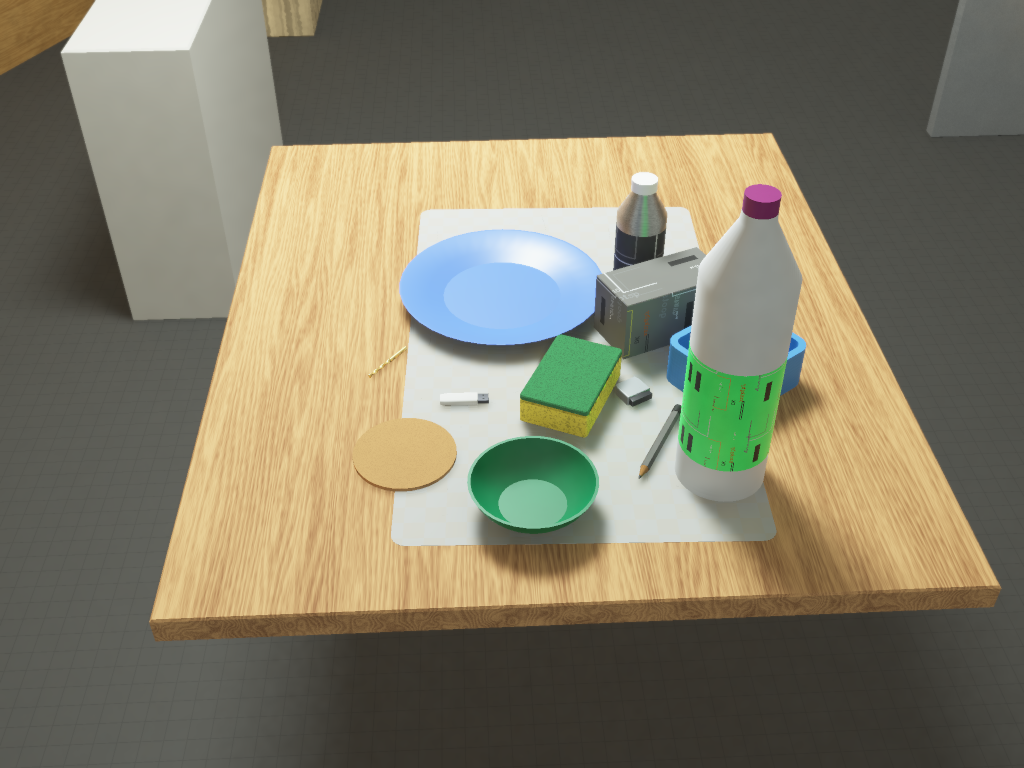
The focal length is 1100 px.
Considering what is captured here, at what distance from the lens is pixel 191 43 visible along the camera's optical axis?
2.187m

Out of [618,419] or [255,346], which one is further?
[255,346]

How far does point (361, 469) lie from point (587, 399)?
238 mm

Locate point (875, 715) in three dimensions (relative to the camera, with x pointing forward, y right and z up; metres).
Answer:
(1.741, 0.573, -0.523)

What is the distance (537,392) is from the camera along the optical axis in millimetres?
1134

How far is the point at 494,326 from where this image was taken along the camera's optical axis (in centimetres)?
127.6

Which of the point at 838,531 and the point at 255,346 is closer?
the point at 838,531

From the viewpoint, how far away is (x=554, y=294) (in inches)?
52.21

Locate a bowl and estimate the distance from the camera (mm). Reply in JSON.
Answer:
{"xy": [533, 484], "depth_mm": 1075}

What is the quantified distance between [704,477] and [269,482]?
1.387 ft

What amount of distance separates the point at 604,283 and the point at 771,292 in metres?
0.330

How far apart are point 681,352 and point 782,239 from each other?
0.878 ft

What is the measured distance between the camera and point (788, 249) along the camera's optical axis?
3.027 feet

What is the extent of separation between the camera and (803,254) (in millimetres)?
1401

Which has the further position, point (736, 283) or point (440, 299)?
point (440, 299)

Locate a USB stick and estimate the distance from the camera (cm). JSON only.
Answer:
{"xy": [463, 399], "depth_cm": 117.0}

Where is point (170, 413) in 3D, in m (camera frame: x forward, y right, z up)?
(2.311, -0.715, -0.062)

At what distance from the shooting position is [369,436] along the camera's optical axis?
1.130 metres

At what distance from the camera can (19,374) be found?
2414mm
